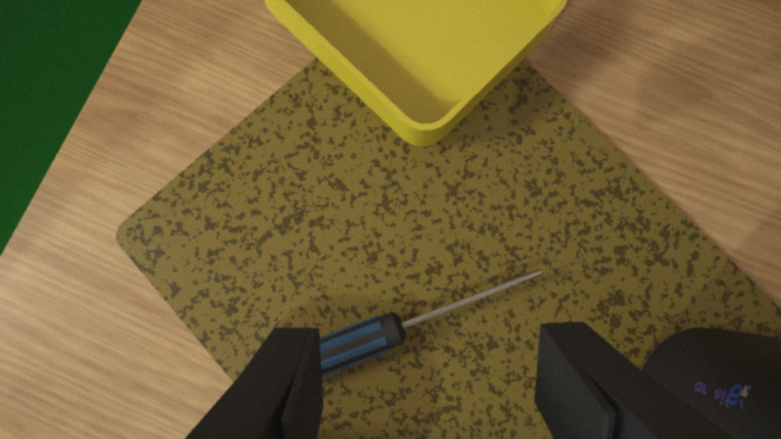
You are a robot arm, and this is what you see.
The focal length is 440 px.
Operator: Relative to where the hand is now, is the spot at (16, 383) left or right?
Robot: Left.
Operator: gripper cam: up or down to line up with the spot at (16, 383)?
Robot: Down.
Operator: Before grasping, in my camera's picture, do I need to go up or down to point straight at the spot at (450, 166)?
Robot: Up.
Operator: What's the horizontal offset of the spot at (188, 320) from the tool tip in this view? Round it.
Robot: 0.11 m to the left.
Operator: How much left-right adjustment before the fingers are lined up with the screwdriver? Round it.
Robot: 0.01 m to the left.
Operator: Estimate the left/right move needed to align the gripper with the spot at (450, 166). Round it.
Robot: 0.03 m to the right.
